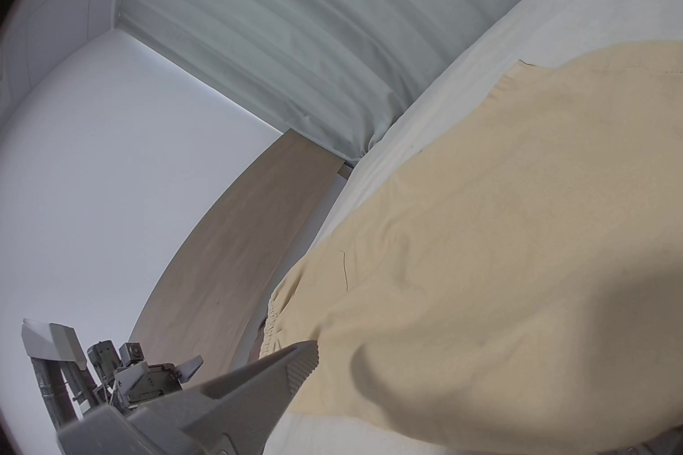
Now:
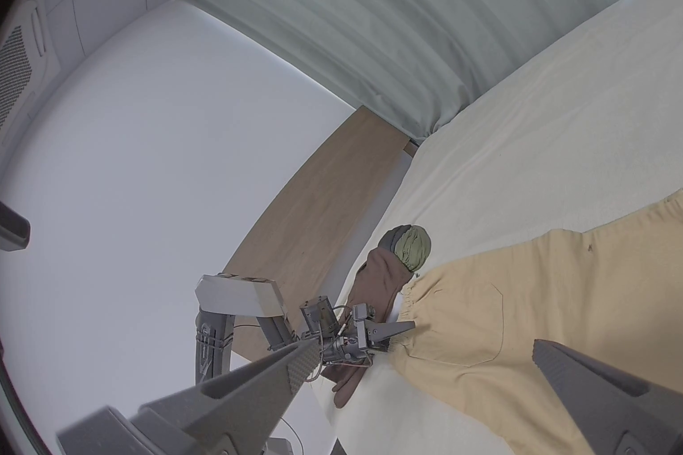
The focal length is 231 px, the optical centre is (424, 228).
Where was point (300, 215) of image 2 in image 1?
[213, 257]
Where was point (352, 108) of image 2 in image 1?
[279, 133]
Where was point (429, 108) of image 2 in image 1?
[360, 123]
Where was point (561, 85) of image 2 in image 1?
[490, 51]
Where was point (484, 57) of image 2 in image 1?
[412, 58]
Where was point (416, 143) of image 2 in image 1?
[351, 165]
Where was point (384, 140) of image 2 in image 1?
[314, 164]
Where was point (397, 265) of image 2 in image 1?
hidden
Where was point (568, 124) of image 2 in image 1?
[498, 74]
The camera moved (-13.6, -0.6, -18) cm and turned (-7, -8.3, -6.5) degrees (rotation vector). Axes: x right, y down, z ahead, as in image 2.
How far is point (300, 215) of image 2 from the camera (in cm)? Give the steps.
In image 1: (213, 257)
Lens distortion: too large to triangulate
Depth ≈ 100.1 cm
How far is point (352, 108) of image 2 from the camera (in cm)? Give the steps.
In image 1: (279, 133)
Lens distortion: too large to triangulate
Depth ≈ 138.4 cm
